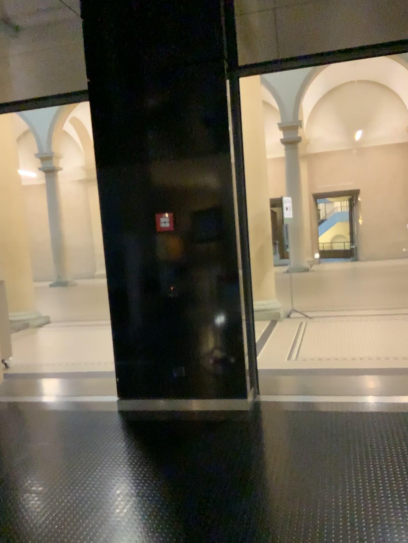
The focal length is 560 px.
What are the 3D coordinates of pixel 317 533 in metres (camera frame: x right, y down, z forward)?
(0.52, 1.21, 2.54)

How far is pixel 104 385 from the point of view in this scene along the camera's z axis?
4.86m

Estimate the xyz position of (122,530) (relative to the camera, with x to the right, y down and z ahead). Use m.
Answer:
(-0.40, 1.27, 2.69)

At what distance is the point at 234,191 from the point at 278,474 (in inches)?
82.4

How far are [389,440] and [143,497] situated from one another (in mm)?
1592

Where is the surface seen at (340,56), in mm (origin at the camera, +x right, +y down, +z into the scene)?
(1012, -1592, 4188)

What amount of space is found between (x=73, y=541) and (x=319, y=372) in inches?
113

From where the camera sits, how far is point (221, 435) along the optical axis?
3.76 m

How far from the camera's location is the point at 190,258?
4.21m

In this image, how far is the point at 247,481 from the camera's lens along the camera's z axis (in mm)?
3061

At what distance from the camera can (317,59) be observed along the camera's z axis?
4264 mm

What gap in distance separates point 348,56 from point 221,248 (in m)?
1.69

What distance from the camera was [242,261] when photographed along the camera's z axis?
4.14 metres

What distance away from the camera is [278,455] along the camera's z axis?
11.1 ft

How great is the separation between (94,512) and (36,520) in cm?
29

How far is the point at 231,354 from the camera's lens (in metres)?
4.22

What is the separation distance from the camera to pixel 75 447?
371cm
